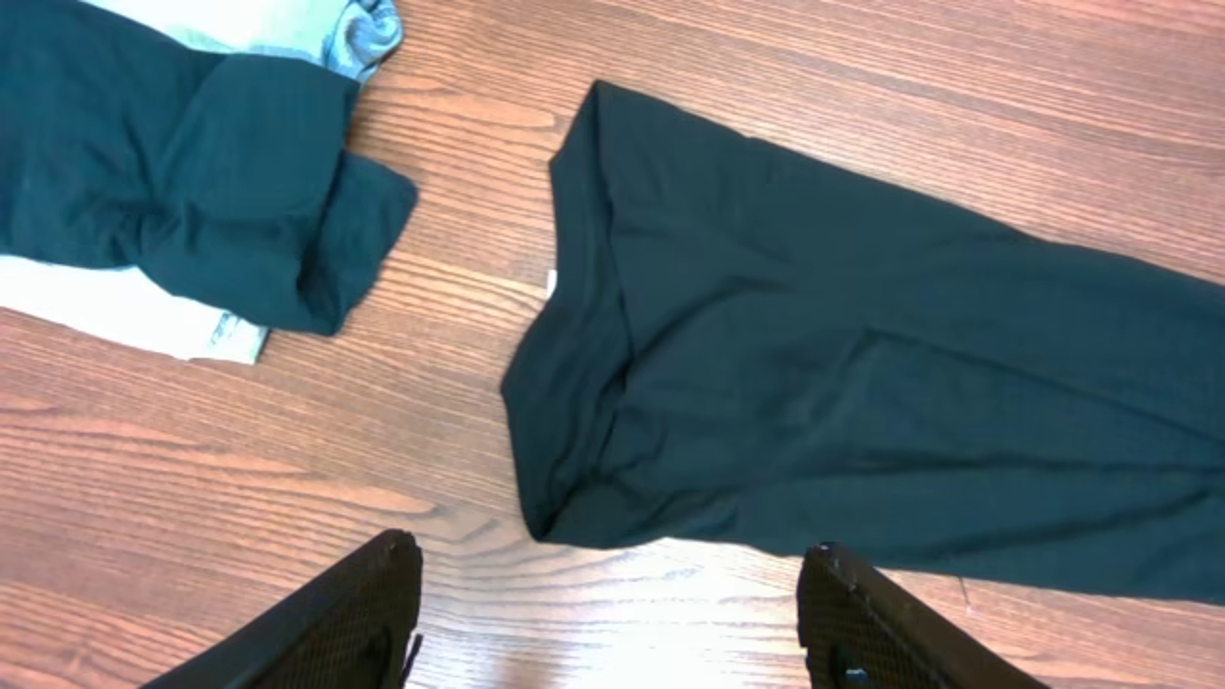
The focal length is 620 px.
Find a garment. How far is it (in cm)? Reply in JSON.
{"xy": [827, 364], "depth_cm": 43.5}
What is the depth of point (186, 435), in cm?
42.5
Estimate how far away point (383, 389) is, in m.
0.43
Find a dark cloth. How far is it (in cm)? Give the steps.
Position in the image: (180, 173)
Opposite edges: (159, 283), (219, 56)
Size in the image = √((219 − 159)² + (283 − 56)²) = 235 px
Actual size ≈ 14.8 cm
Distance from the camera = focal length × actual size ÷ size in the image = 620 × 14.8 ÷ 235 = 39.0 cm
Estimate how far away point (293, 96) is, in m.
0.38
